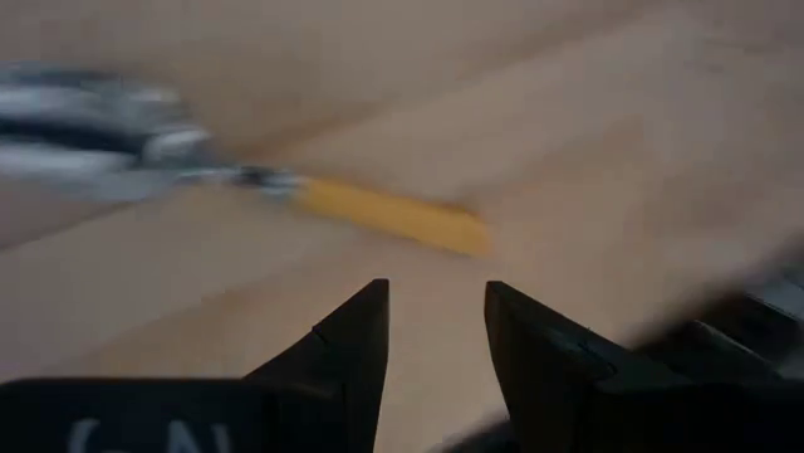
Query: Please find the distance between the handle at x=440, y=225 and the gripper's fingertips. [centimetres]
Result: 8.5 cm
